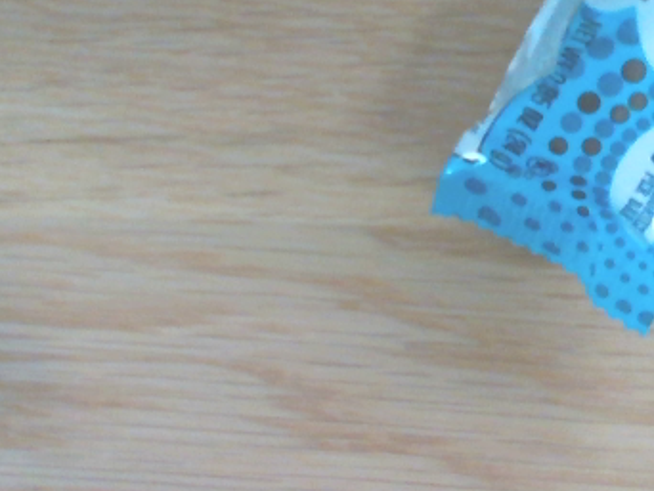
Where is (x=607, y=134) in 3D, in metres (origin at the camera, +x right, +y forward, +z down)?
(0.043, 0.181, -0.017)

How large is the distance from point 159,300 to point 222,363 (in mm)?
16

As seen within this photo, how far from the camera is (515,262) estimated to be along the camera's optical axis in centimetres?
20.4

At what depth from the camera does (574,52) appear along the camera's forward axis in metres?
0.184

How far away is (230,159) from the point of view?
0.203 metres

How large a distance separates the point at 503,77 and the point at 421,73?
0.047ft

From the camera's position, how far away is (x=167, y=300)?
0.205 meters

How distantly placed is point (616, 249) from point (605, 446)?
4.2 cm

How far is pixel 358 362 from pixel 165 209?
4.3 cm

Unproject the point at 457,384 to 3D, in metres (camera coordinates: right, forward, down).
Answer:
(0.023, 0.205, 0.024)

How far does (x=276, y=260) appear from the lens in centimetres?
20.4

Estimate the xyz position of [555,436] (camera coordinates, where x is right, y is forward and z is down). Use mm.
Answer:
(40, 206, 33)

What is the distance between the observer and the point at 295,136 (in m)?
0.203

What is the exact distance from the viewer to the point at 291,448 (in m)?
0.206

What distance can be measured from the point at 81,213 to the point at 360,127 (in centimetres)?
5.2

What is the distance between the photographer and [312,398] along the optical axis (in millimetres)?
206

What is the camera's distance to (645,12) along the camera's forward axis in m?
0.180

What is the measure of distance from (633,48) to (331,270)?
6.3 cm
